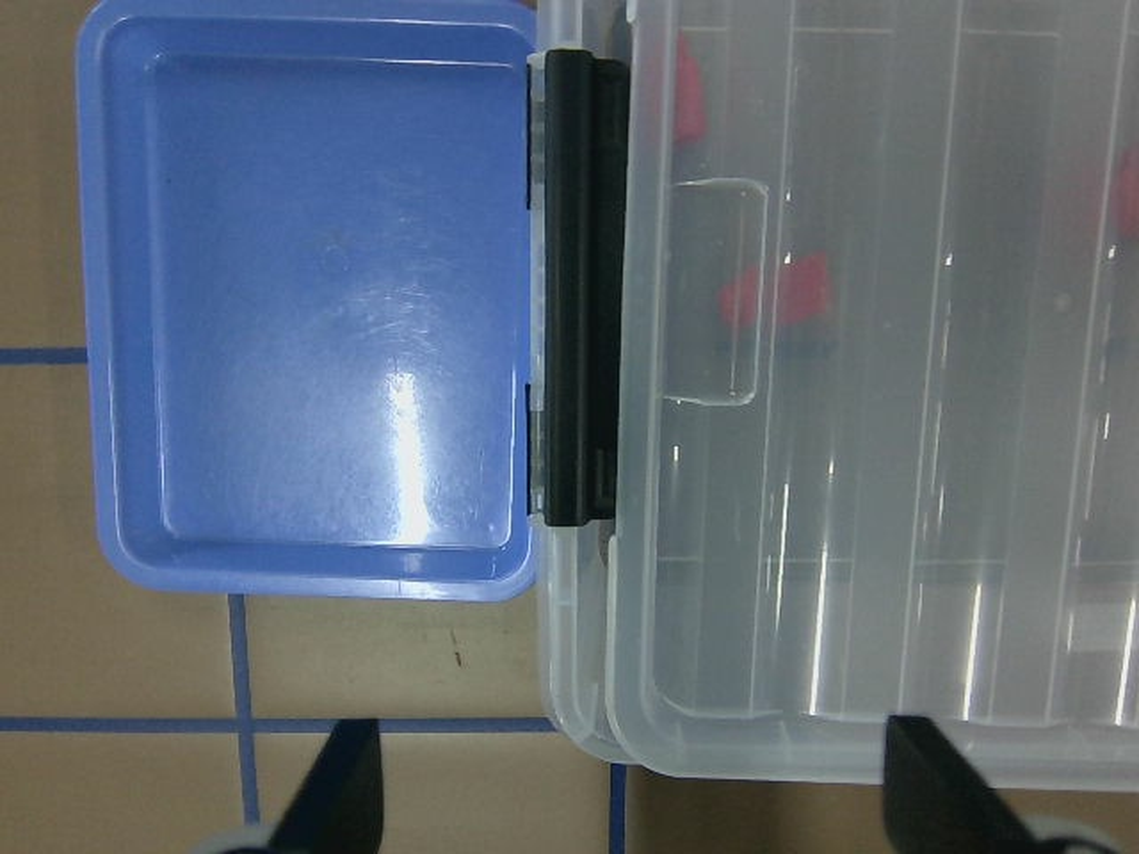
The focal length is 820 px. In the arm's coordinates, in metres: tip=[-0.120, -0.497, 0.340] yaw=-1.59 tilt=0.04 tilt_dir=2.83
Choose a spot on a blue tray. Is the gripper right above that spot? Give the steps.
Blue tray: at (306, 244)
Spot straight below the gripper: (610, 514)
Offset right in the image ≈ -0.171 m
Offset up in the image ≈ 0.121 m
Image right, in the arm's axes = (cos(yaw), sin(yaw)) = (cos(-1.59), sin(-1.59)) = (-0.019, -1.000)
Image up, in the arm's axes = (-sin(yaw), cos(yaw)) = (1.000, -0.019)
Move = offset right × image right + offset up × image up = -0.171 × (-0.019, -1.000) + 0.121 × (1.000, -0.019) = (0.124, 0.169) m
Target = tip + move = (-0.120, -0.497) + (0.124, 0.169) = (0.004, -0.328) m
Distance to move = √(0.124² + 0.169²) = 0.210 m
Lined up (within 0.02 m)? 0.210 ≥ 0.02, so no
